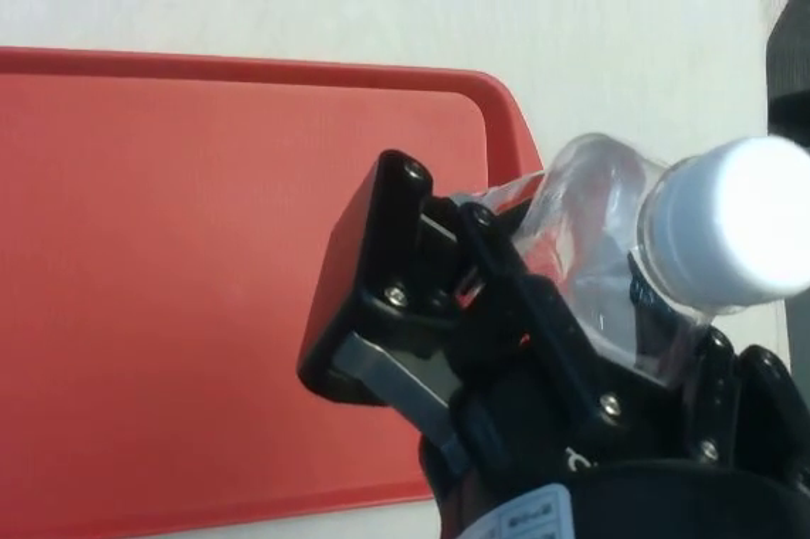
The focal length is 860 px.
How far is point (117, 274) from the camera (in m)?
0.477
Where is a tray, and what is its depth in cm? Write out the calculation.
Location: (185, 270)
Edge pixels: (270, 61), (270, 518)
Apparent size = 518 − 61 = 457 px
Physical size ≈ 26.2 cm
Distance = focal length × physical size ÷ apparent size = 860 × 26.2 ÷ 457 = 49.3 cm
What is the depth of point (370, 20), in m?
0.519
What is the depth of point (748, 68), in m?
0.609
